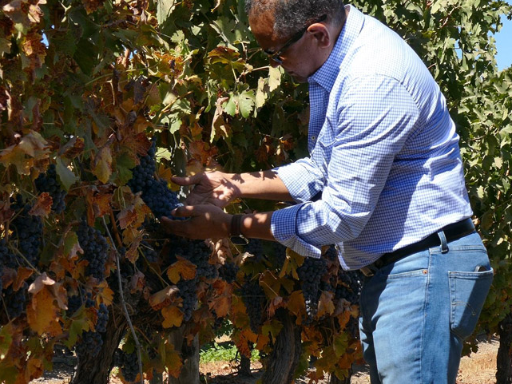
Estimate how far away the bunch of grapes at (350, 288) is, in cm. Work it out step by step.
Endpoints: (356, 271), (350, 303)
Physical size ≈ 20.2 cm
Apparent size = √((356 - 350)² + (303 - 271)²) = 33 px
Focal length ≈ 780 px
Depth = focal length × physical size / apparent size = 780 × 20.2 / 33 = 477.5 cm
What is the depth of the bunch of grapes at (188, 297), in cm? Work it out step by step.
Endpoints: (183, 281), (188, 321)
Physical size ≈ 17.0 cm
Apparent size = √((188 - 183)² + (321 - 281)²) = 40 px
Depth = focal length × physical size / apparent size = 780 × 17.0 / 40 = 331.5 cm
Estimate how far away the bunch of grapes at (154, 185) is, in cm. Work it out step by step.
Endpoints: (143, 155), (171, 218)
Physical size ≈ 26.7 cm
Apparent size = √((171 - 143)² + (218 - 155)²) = 69 px
Depth = focal length × physical size / apparent size = 780 × 26.7 / 69 = 301.8 cm
